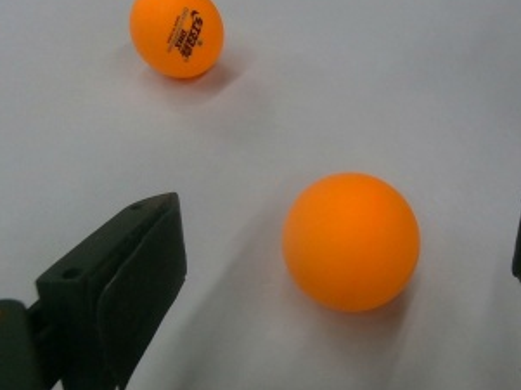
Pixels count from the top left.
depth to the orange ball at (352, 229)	9.4 centimeters
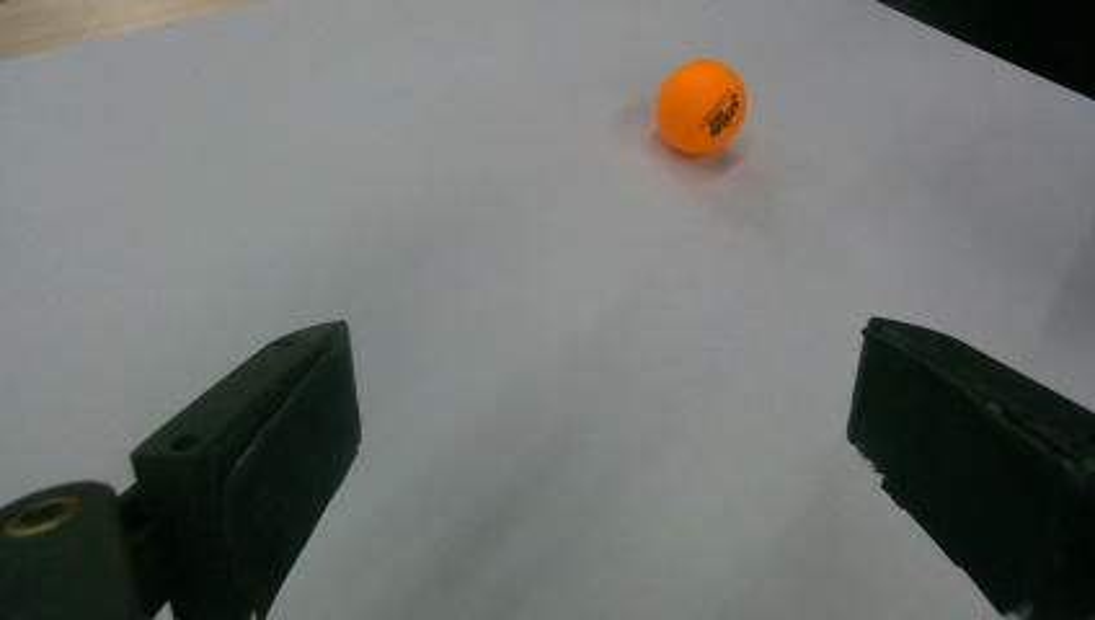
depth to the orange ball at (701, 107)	23.5 centimeters
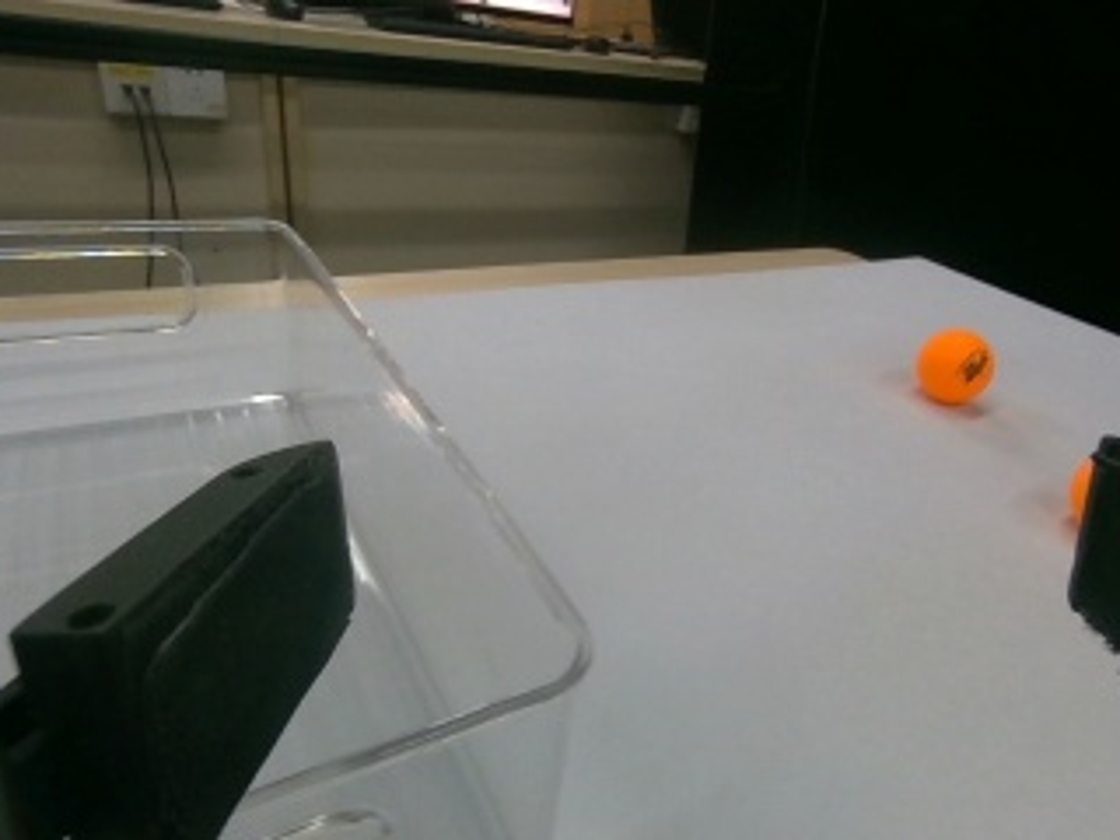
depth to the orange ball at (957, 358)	40.1 centimeters
